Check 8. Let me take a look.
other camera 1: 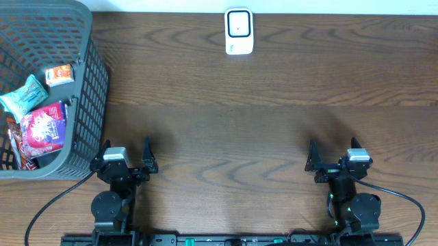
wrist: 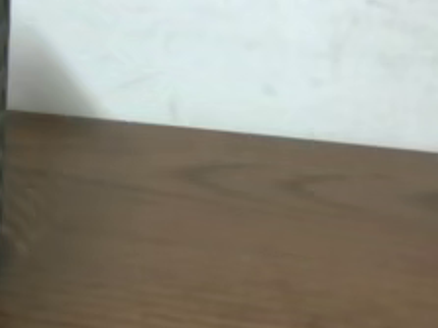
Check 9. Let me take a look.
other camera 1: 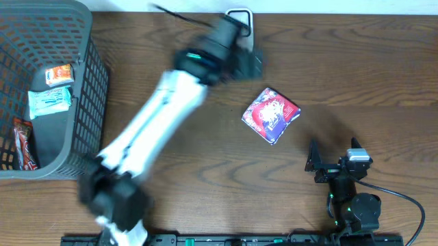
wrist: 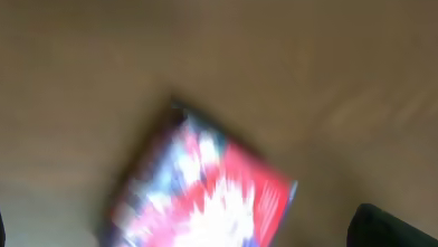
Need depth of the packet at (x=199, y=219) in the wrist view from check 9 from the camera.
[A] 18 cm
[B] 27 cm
[B]
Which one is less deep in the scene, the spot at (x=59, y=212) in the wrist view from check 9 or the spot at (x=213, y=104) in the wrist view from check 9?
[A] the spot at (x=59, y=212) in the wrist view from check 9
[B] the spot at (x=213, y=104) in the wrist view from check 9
[A]
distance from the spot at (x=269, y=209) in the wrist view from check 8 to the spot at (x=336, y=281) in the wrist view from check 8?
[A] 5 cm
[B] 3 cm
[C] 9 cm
[C]
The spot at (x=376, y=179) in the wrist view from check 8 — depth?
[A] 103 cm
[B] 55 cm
[B]
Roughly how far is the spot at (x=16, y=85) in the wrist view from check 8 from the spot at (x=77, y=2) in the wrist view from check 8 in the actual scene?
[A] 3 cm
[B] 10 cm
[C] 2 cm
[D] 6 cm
[B]
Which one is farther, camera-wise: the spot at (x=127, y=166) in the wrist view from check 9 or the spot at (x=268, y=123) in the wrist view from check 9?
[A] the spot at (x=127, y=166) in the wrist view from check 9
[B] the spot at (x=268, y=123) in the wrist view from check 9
[B]
